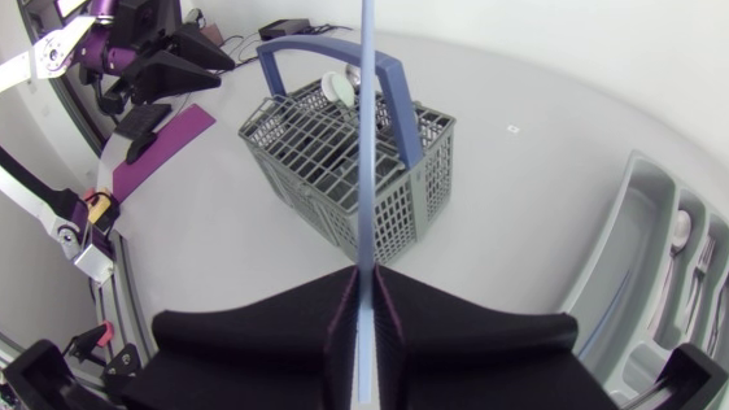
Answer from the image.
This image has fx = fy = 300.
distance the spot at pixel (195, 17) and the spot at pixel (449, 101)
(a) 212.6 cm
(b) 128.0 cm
b
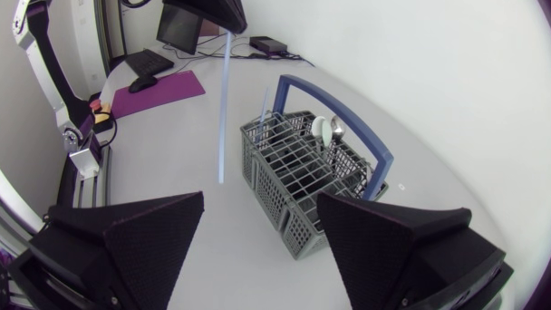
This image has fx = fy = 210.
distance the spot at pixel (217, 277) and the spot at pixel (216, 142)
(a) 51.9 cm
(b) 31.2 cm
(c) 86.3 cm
b
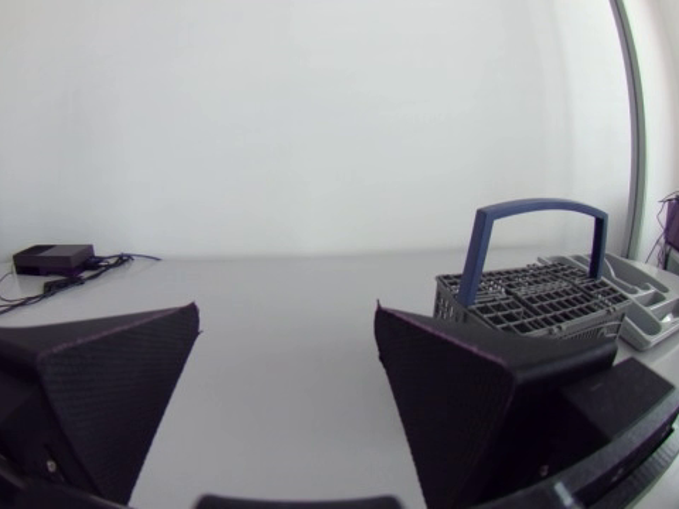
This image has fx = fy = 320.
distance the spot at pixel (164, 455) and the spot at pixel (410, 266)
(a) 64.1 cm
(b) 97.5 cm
a
